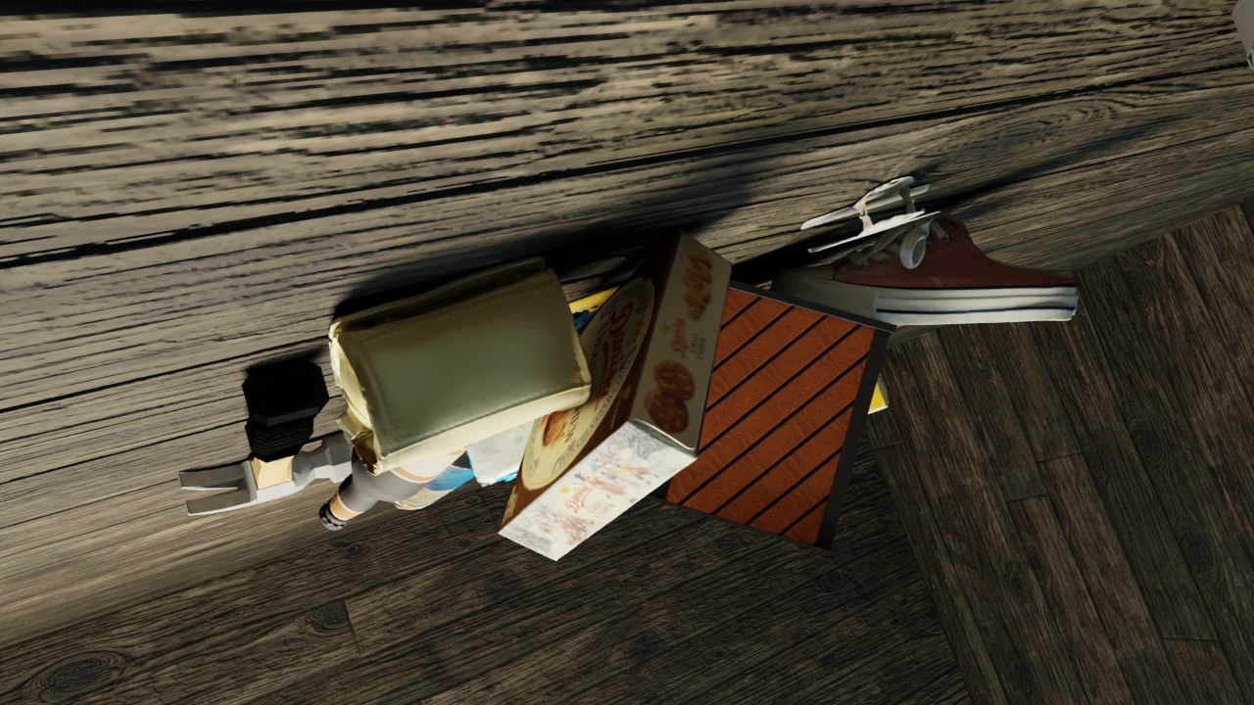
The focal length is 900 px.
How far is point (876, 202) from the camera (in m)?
0.574
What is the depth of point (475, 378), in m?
0.433
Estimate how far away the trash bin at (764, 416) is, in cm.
71.9
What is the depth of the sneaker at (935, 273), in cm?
72.6
